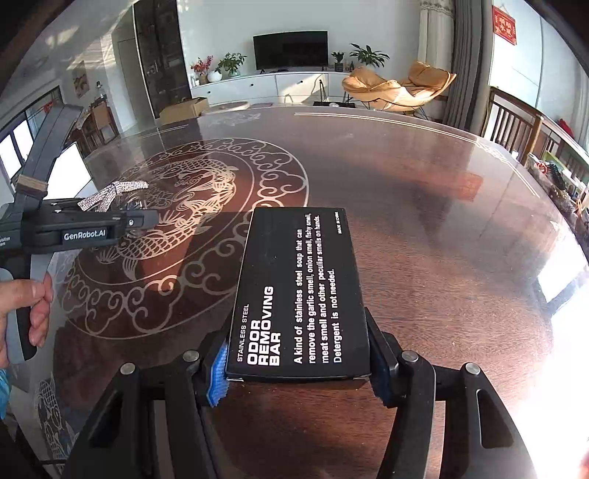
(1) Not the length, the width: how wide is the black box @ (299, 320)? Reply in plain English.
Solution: Width-wise, the black box @ (299, 320) comes in at 5.6 centimetres.
